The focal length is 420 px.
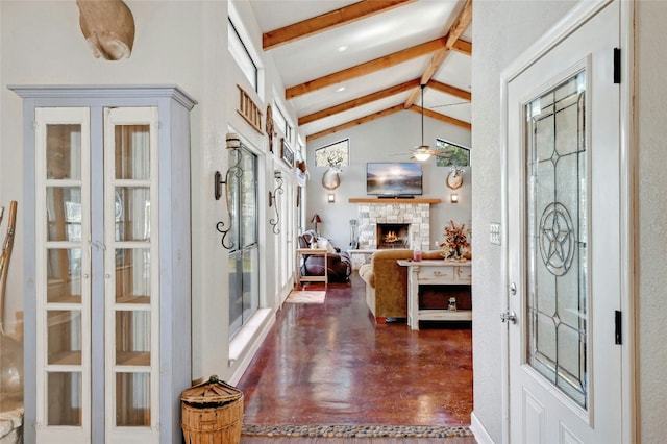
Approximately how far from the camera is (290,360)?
395 cm

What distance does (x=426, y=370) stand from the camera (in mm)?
3701

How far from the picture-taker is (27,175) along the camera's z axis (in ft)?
7.16

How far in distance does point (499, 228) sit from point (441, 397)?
1602mm

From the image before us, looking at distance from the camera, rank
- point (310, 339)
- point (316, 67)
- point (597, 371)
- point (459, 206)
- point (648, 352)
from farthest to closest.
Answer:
point (459, 206) > point (316, 67) > point (310, 339) > point (597, 371) > point (648, 352)

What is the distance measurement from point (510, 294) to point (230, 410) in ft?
5.05

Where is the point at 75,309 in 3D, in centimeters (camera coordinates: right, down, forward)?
(-136, 46, 222)

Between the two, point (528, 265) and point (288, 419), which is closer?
point (528, 265)

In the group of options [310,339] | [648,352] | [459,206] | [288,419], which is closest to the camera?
[648,352]

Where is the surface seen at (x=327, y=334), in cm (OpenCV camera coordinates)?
(-7, 128, 484)

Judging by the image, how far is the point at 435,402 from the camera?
3.05 metres

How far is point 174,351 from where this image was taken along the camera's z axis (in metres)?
2.21

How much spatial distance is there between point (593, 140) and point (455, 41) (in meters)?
5.74

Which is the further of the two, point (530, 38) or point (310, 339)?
point (310, 339)

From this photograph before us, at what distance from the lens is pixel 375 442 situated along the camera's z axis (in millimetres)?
2498

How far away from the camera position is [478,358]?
8.16ft

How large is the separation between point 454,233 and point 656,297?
413 centimetres

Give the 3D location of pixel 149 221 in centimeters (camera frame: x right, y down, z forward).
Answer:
(-98, 0, 225)

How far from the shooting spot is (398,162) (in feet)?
34.9

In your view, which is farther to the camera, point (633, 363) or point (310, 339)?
point (310, 339)

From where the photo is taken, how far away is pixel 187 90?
8.00ft

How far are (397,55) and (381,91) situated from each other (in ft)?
7.07

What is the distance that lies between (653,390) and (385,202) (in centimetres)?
947
